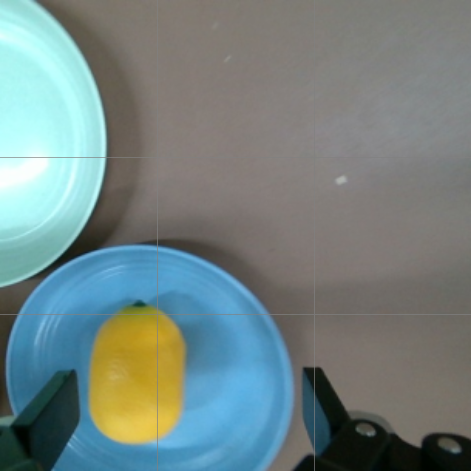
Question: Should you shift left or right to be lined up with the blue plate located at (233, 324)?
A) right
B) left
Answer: A)

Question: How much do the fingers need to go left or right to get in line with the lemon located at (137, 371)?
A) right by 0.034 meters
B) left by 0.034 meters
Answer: B)

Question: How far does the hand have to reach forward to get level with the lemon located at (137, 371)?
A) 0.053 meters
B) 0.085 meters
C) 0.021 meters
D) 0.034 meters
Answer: A)

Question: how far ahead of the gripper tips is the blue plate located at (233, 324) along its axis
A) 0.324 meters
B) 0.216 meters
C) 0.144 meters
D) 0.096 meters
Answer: D)

